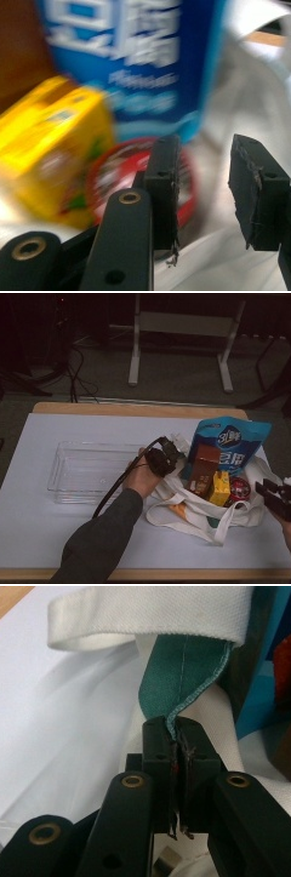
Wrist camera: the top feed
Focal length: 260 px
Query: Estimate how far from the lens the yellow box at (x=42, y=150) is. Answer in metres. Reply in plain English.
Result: Seen from the camera, the yellow box at (x=42, y=150) lies at a depth of 0.136 m.
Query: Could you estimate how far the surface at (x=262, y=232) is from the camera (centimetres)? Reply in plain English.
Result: The distance between the lens and the surface at (x=262, y=232) is 7.4 cm.
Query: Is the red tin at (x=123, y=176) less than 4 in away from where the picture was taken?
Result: No
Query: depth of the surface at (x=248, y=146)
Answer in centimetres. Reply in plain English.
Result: In this image, the depth of the surface at (x=248, y=146) is roughly 8.9 cm.
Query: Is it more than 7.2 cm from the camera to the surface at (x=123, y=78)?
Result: Yes
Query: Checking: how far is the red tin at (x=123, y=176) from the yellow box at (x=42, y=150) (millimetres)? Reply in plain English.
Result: The Euclidean distance from the red tin at (x=123, y=176) to the yellow box at (x=42, y=150) measures 46 mm.
